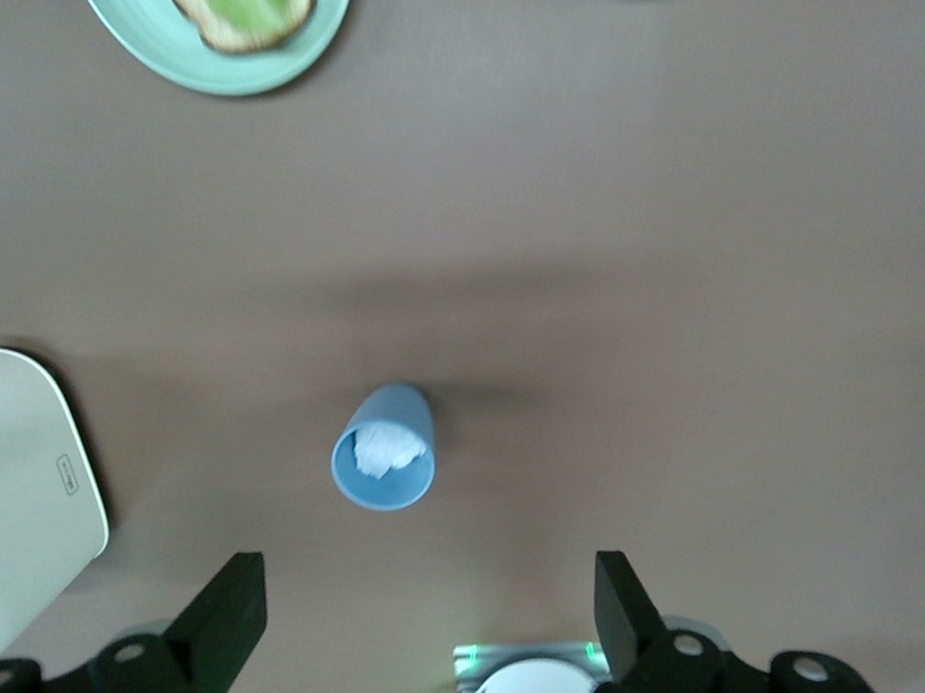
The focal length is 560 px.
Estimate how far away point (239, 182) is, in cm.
45.8
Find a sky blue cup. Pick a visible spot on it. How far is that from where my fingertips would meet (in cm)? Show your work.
Where the fingertips would meet: at (431, 564), depth ≈ 16.4 cm
Sky blue cup: at (399, 404), depth ≈ 46.7 cm
Forward = object depth - fingertip depth = 46.7 - 16.4 = 30.3 cm
Right of the fingertips ≈ -4.6 cm
Down from the fingertips ≈ -1.9 cm
Total distance = √(forward² + right² + down²) = √(30.3² + (-4.6)² + (-1.9)²) = 30.7 cm
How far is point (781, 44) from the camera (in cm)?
42.7
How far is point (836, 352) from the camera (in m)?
0.52
